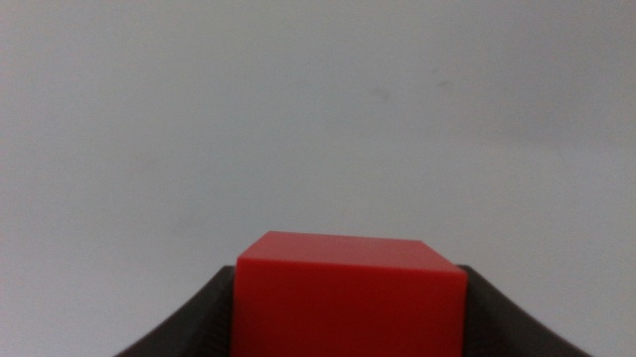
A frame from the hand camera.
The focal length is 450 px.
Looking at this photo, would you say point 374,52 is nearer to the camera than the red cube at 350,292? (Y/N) N
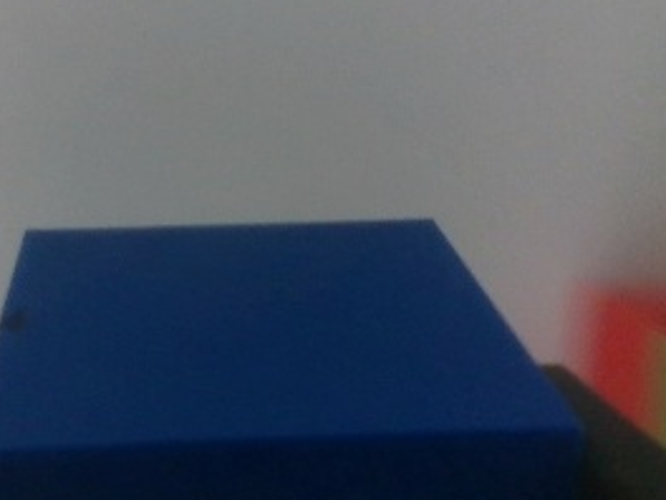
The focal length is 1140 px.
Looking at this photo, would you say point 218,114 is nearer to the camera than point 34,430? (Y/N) N
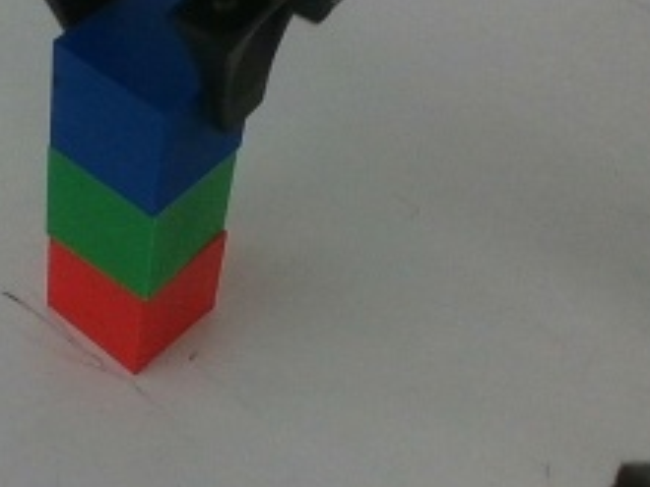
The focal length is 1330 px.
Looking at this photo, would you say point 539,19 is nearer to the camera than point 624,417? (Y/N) N
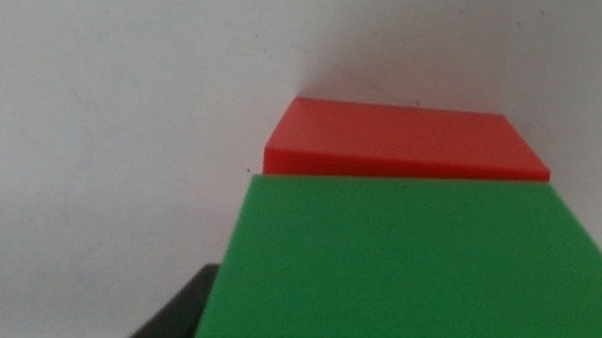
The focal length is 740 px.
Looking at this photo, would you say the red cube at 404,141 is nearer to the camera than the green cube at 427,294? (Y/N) N
